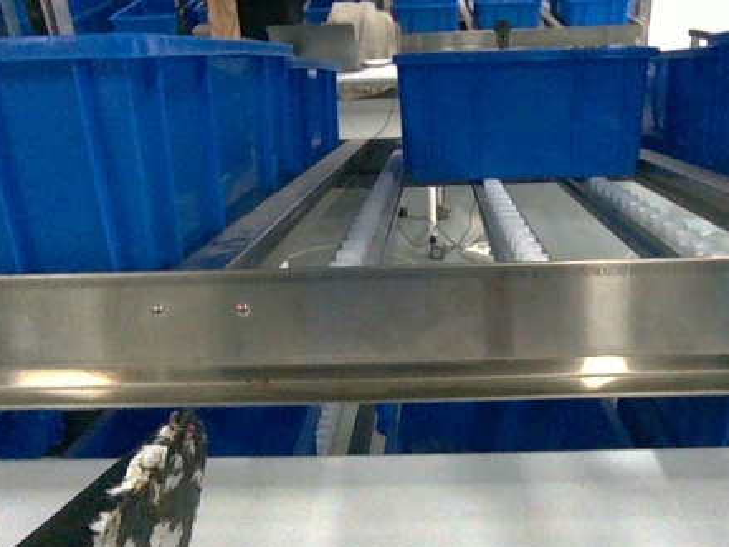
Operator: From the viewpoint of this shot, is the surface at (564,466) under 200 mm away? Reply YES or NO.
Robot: NO.
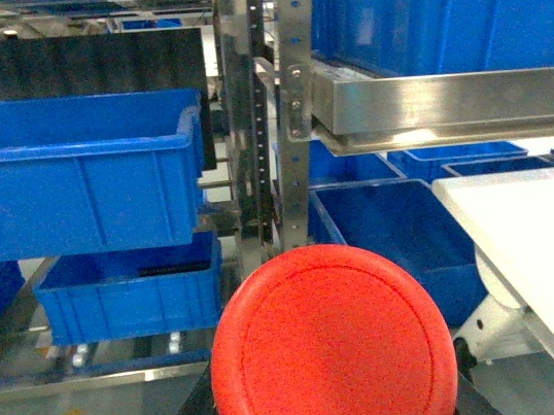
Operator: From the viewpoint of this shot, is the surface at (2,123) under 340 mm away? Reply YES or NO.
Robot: NO.
